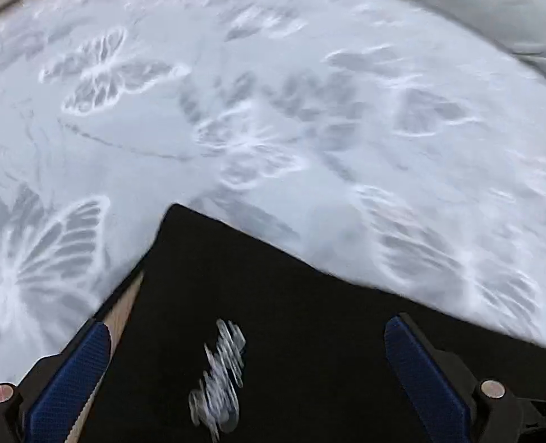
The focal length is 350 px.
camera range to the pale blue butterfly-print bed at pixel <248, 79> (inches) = 10.2
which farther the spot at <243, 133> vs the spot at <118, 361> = spot at <243, 133>
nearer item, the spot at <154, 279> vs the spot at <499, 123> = spot at <154, 279>
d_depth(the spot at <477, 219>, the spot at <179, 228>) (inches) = 1.9
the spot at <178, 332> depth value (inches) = 5.6
